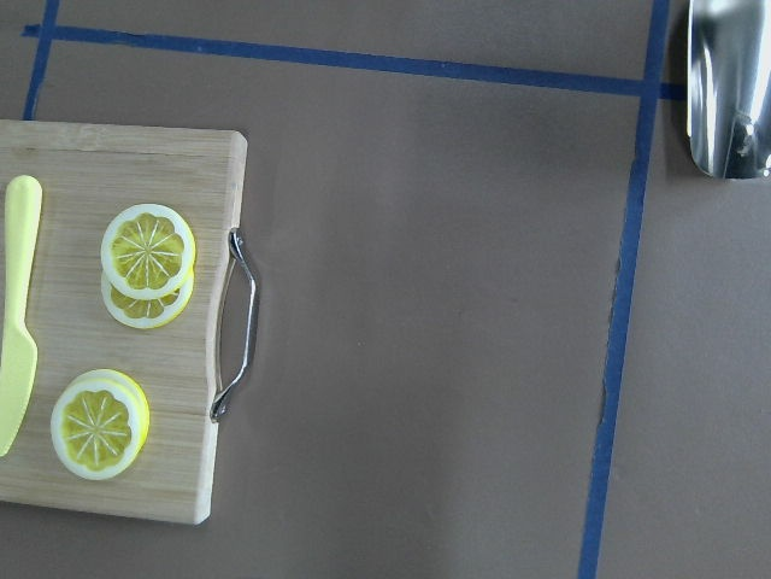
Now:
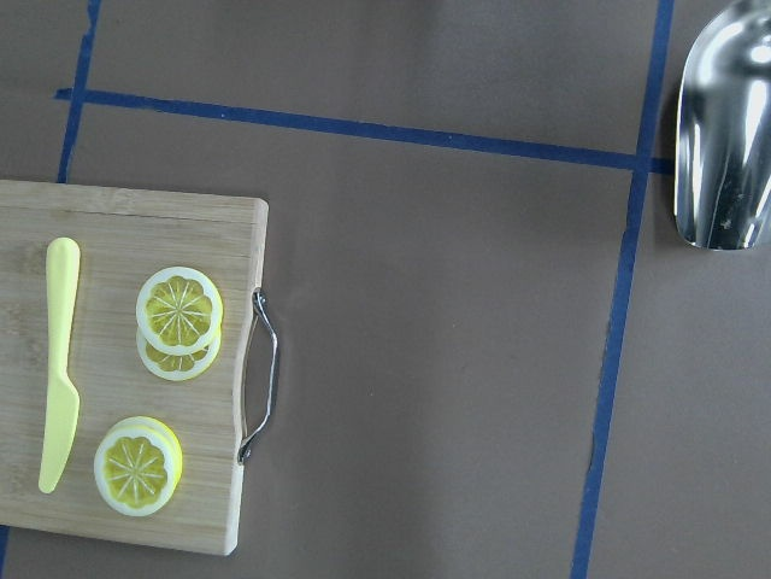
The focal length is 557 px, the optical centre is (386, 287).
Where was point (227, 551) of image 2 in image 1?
[197, 520]
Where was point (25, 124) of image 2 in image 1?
out of view
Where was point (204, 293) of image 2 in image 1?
[175, 232]
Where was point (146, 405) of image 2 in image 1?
[110, 357]
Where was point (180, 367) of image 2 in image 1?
[148, 313]
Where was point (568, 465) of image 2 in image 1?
[577, 418]
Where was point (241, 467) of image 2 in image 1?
[215, 425]
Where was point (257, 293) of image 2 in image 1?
[233, 233]
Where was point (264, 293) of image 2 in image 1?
[242, 235]
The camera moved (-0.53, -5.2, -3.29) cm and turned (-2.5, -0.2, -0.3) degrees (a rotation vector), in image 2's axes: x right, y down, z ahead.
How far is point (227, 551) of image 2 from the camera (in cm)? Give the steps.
In image 1: (197, 520)
Lens distortion: small
Without the rotation = (197, 520) rotated by (2.5, 0.2, 0.3) degrees = (201, 491)
Disparity in y = 491 − 551 = -60 px
Pixels from centre = 491 − 287 = 204 px
Depth = (focal length × move down − pixels from centre × move ahead) ÷ disparity = (557 × (-5.2) − 204 × (-3.29)) ÷ (-60) = (-2896.4 − (-671.16)) ÷ (-60) = -2225.24 ÷ (-60) = 37.1 cm
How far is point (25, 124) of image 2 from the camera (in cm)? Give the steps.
In image 1: out of view, so can't triangulate
Estimated depth ≈ 40.5 cm
